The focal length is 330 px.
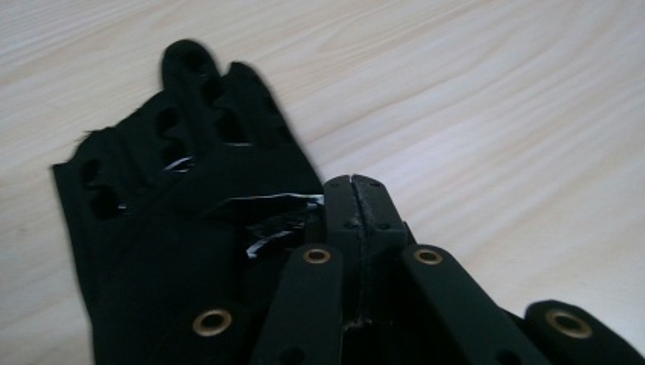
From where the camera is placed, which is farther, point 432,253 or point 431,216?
point 431,216

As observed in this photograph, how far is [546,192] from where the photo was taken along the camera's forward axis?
0.476 ft

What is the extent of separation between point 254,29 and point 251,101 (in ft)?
0.265

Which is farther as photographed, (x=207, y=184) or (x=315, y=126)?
(x=315, y=126)

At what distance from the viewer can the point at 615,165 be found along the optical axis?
15.2 cm

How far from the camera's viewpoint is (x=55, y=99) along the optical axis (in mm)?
162

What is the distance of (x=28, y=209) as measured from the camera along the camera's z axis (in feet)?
0.452

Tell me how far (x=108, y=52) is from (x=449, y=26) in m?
0.191

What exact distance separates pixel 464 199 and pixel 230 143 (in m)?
0.101

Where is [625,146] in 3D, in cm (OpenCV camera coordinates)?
(14.5, -1.7, 15.6)

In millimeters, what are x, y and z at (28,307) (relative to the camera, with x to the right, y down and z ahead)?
(-109, 46, 122)

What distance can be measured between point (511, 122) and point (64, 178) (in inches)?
7.53

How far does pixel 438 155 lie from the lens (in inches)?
6.01

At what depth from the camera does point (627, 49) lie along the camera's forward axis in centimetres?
18.5

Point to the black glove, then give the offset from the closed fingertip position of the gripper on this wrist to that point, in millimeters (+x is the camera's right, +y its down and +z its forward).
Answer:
(174, 213), offset (-62, 4, 3)

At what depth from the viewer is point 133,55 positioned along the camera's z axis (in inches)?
6.95

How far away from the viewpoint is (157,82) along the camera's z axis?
0.169 meters

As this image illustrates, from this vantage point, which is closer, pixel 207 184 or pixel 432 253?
pixel 432 253
